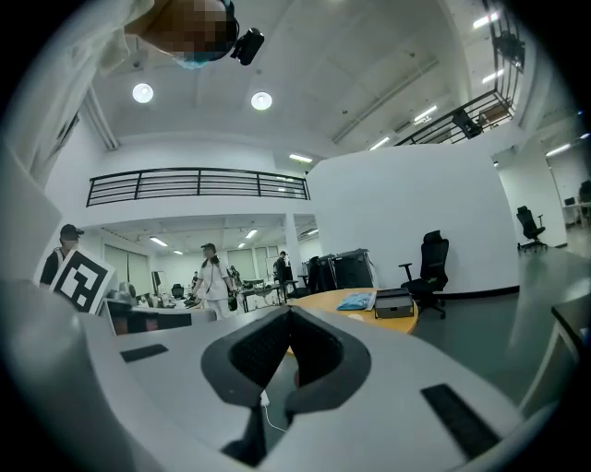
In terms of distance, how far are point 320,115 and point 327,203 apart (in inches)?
125.58

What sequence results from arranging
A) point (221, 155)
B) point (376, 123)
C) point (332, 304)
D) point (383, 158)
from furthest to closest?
point (376, 123)
point (221, 155)
point (383, 158)
point (332, 304)

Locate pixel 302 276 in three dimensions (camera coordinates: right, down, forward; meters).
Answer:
(0.137, 0.846, 2.831)

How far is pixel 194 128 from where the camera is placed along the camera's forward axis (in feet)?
8.601

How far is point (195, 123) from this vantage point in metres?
2.558

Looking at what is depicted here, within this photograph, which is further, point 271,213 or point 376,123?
point 376,123

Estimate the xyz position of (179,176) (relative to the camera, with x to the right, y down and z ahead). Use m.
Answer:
(-2.554, -1.300, 2.411)

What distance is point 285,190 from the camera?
365.3cm

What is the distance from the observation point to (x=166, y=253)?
4230 mm

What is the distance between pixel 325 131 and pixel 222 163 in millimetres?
3806

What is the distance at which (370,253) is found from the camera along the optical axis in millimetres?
2421

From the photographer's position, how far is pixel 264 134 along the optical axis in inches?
141.28

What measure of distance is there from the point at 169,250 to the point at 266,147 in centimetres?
496.3

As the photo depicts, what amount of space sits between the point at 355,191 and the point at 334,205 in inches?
22.60

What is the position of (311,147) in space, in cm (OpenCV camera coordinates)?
(55.2, -305.9, 438.3)

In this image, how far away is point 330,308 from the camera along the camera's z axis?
0.889 m

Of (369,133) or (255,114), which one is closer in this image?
(255,114)

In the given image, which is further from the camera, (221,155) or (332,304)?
(221,155)

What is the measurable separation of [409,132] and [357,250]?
17.707 ft

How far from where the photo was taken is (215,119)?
2747 millimetres

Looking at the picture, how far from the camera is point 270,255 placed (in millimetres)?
5511

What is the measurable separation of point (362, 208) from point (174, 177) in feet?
13.184

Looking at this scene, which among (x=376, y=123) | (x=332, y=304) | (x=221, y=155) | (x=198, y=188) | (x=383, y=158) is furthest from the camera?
(x=376, y=123)
